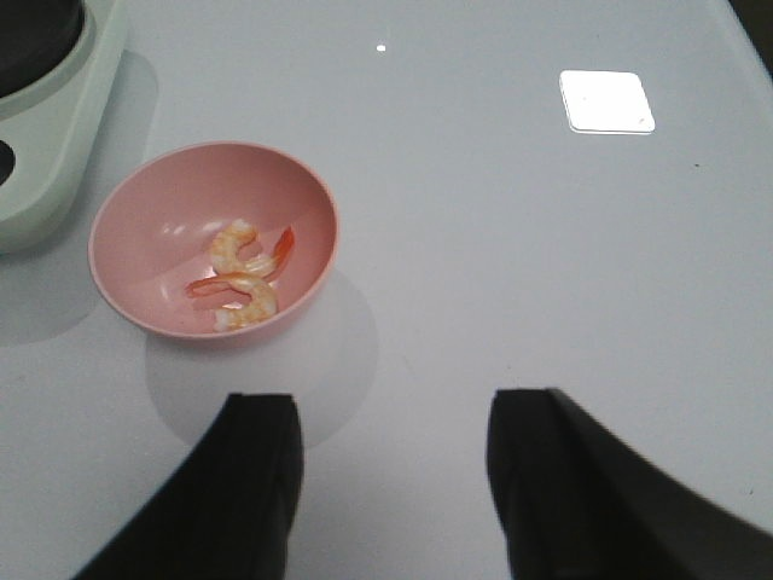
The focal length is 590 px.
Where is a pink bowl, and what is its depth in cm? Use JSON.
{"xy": [157, 224], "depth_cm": 36.0}
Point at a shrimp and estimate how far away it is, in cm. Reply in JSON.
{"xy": [230, 319], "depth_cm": 34.6}
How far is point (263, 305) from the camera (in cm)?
35.3
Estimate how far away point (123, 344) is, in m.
0.35
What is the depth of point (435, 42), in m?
0.52
